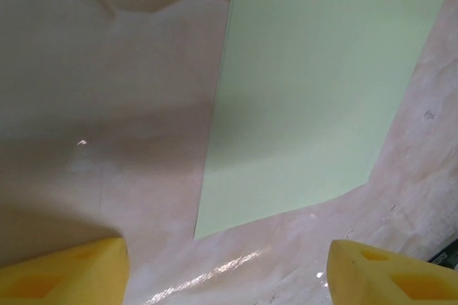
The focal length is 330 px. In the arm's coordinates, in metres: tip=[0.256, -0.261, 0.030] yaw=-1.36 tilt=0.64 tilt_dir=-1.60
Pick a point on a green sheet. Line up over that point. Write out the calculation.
Green sheet: pixel (333, 12)
Spot straight below the gripper: (198, 218)
Offset right in the image ≈ 0.048 m
Offset up in the image ≈ 0.058 m
Image right, in the arm's axes = (cos(yaw), sin(yaw)) = (cos(-1.36), sin(-1.36)) = (0.209, -0.978)
Image up, in the arm's axes = (-sin(yaw), cos(yaw)) = (0.978, 0.209)
Move = offset right · image right + offset up · image up = 0.048 · (0.209, -0.978) + 0.058 · (0.978, 0.209) = (0.067, -0.035) m
Target = tip + move = (0.256, -0.261) + (0.067, -0.035) = (0.323, -0.296) m
Distance to move = √(0.067² + (-0.035)²) = 0.076 m
Already lined up (within 0.02 m)? 0.076 ≥ 0.02, so no
